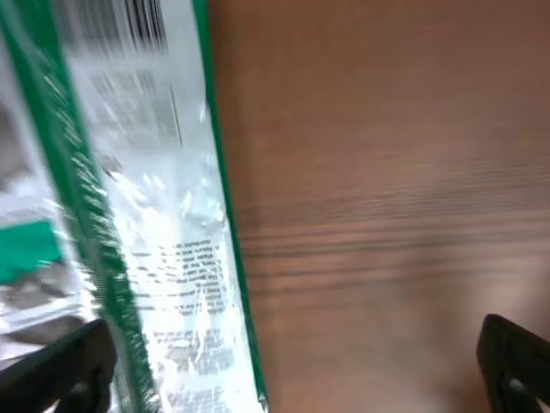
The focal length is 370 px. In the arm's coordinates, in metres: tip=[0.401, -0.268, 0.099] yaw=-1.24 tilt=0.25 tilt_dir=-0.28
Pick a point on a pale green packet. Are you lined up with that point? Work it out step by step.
Pale green packet: at (110, 57)
Where the gripper would land: (269, 226)
Gap right in the image: about -0.062 m
Gap up in the image: about 0.076 m
Image right, in the arm's axes = (cos(yaw), sin(yaw)) = (cos(-1.24), sin(-1.24)) = (0.325, -0.946)
Image up, in the arm's axes = (-sin(yaw), cos(yaw)) = (0.946, 0.325)
Move = gap right * image right + gap up * image up = -0.062 * (0.325, -0.946) + 0.076 * (0.946, 0.325) = (0.052, 0.083) m
Goal = tip + move = (0.401, -0.268) + (0.052, 0.083) = (0.453, -0.185) m
Length of the move = sqrt(0.052^2 + 0.083^2) = 0.098 m
Lined up (within 0.02 m)? 0.098 >= 0.02, so no
